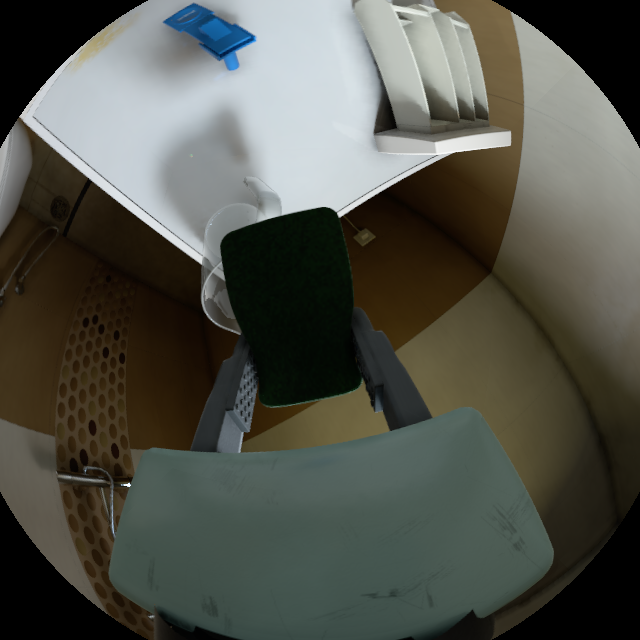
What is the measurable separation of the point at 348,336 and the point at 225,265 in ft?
0.236

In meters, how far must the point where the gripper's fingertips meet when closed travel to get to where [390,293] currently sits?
0.785

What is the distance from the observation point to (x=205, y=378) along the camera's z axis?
3.575 ft

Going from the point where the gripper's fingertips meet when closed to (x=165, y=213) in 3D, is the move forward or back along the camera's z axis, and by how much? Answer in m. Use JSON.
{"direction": "forward", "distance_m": 0.085}

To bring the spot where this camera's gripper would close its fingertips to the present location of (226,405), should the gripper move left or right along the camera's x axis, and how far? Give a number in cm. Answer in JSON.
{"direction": "left", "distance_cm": 2.4}

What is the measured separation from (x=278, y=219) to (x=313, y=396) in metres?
0.091

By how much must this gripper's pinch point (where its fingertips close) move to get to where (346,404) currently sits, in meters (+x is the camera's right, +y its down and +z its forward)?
(0.110, 0.315, 0.638)

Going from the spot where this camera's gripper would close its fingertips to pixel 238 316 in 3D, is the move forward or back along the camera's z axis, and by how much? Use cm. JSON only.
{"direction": "back", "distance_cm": 3.1}

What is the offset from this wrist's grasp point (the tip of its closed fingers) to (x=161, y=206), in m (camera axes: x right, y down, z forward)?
(-0.200, -0.152, 0.075)

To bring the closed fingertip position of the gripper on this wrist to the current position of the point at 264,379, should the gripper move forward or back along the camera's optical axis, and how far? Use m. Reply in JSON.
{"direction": "back", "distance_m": 0.033}

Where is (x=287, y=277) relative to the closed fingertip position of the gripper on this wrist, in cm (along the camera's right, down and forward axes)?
(-0.5, -2.1, -3.2)

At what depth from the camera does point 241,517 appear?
25mm

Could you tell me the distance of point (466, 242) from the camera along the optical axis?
2.358 feet

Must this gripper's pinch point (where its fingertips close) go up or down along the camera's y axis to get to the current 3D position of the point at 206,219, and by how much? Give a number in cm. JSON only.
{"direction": "up", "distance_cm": 14.4}

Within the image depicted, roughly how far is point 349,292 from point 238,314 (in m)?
0.055

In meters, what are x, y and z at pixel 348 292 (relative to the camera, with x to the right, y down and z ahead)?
(0.013, -0.013, 0.102)

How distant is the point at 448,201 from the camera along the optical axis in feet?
2.119

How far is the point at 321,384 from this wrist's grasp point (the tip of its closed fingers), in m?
0.046

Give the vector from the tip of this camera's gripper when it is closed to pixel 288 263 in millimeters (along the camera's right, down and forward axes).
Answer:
(-4, -28, -32)

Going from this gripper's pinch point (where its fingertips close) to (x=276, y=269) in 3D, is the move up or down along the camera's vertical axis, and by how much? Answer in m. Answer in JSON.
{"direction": "up", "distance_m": 0.025}
